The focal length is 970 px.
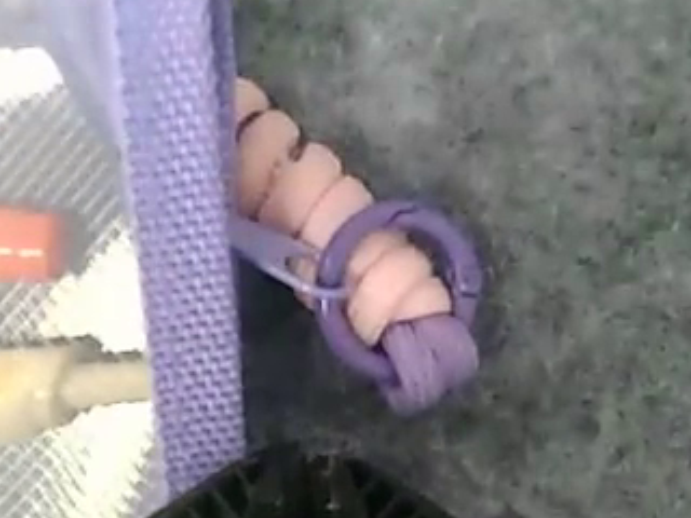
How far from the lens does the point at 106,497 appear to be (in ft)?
0.406

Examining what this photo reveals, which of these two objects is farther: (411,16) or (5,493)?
(411,16)

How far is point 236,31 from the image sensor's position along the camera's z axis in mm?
143

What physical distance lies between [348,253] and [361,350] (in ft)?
0.043

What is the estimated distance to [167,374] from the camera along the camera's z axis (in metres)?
0.116

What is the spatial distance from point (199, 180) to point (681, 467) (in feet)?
0.257

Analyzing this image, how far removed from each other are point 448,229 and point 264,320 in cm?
2.9

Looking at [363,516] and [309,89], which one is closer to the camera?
[363,516]

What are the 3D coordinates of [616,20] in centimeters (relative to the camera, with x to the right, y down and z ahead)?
(4.0, -3.5, 14.5)

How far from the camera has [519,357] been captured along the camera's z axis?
0.449 feet

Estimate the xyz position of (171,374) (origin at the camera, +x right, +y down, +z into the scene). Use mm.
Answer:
(-21, 14, 116)

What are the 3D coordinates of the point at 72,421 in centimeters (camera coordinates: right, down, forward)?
(-3.4, 2.1, 12.3)

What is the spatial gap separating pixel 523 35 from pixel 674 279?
0.042m

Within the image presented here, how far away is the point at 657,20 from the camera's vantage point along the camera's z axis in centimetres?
14.5

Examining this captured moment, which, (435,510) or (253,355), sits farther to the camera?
(253,355)

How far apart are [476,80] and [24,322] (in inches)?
2.79

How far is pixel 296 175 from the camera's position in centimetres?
12.9

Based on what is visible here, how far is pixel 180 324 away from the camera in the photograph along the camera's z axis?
0.376ft

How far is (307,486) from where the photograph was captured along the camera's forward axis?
122mm

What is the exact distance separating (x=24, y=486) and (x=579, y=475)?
0.074m

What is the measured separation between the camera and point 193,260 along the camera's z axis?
0.113 metres
